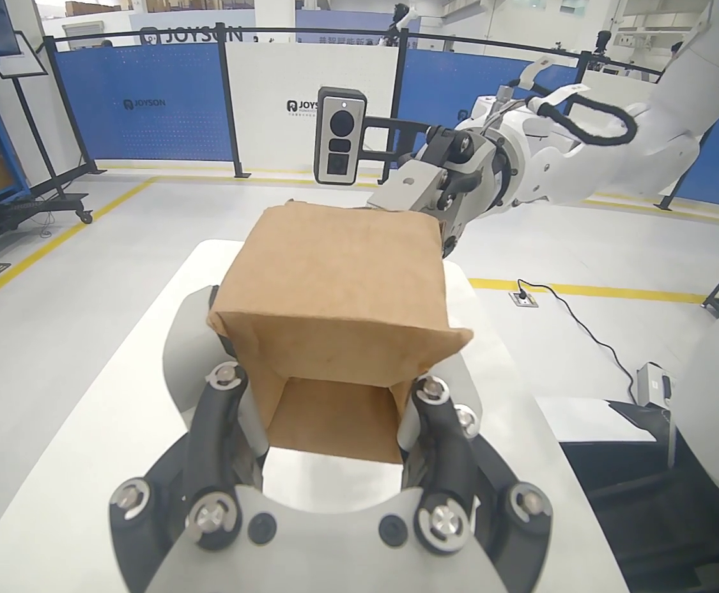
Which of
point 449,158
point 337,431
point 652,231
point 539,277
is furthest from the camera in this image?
point 652,231

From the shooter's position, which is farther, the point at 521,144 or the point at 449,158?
the point at 521,144

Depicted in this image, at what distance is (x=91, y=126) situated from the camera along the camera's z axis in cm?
257.3

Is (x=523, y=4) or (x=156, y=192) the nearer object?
(x=156, y=192)

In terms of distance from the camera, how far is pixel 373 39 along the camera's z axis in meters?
2.426

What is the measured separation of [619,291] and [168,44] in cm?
366.8

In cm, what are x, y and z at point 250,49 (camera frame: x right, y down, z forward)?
(-84.6, -194.5, 234.3)

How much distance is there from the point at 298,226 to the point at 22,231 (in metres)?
2.901

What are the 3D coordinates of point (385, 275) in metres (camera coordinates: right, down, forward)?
(0.008, -0.007, 0.100)

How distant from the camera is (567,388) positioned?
126.6 centimetres

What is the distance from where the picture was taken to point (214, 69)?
2410 mm

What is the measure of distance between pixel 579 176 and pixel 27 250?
2.624 m

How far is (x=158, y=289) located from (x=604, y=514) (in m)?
1.811

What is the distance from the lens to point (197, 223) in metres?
2.061

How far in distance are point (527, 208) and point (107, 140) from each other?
3.971 meters

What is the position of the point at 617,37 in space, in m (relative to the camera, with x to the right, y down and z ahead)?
(3.233, -3.235, 3.844)

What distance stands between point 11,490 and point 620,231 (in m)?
3.870

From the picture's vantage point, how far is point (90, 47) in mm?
2226

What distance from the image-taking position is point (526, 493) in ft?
0.234

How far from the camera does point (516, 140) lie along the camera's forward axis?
10.14 inches

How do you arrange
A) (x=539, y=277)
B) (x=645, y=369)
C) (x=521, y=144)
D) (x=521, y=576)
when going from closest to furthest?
1. (x=521, y=576)
2. (x=521, y=144)
3. (x=645, y=369)
4. (x=539, y=277)

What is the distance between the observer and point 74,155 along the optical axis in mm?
2618
